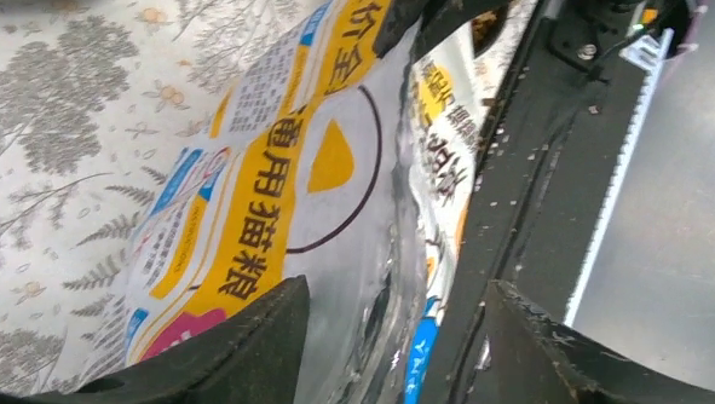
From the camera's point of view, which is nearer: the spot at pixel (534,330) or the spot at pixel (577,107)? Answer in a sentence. For the spot at pixel (534,330) versus the spot at pixel (577,107), closer to the camera is the spot at pixel (534,330).
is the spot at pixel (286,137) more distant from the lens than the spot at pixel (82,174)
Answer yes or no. No.
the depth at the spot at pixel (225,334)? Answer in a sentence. The scene depth at the spot at pixel (225,334) is 102 millimeters.
